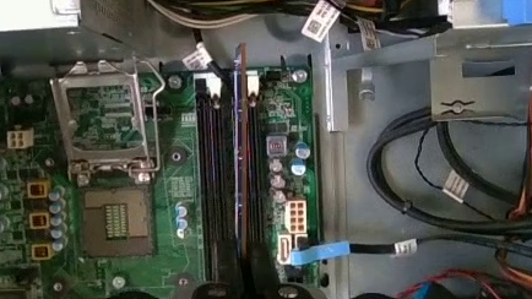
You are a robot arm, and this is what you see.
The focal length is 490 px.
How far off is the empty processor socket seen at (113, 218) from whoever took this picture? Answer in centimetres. 28.4cm
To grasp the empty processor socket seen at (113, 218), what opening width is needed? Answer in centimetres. 4.0cm
